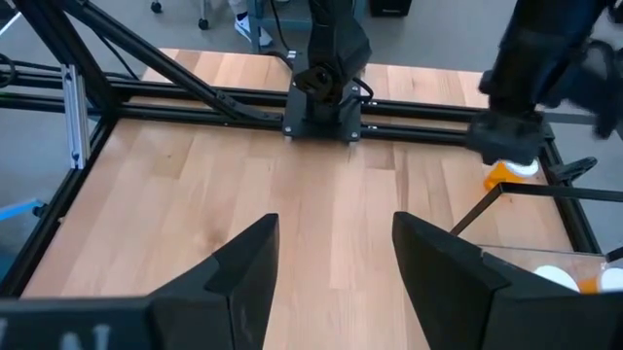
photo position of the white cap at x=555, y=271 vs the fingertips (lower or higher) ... Lower.
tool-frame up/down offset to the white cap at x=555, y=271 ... Down 14.0 centimeters.
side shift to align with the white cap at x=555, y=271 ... Right 22.7 centimeters.
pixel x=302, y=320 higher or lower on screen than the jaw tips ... Lower.
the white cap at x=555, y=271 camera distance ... 29.8 centimeters.
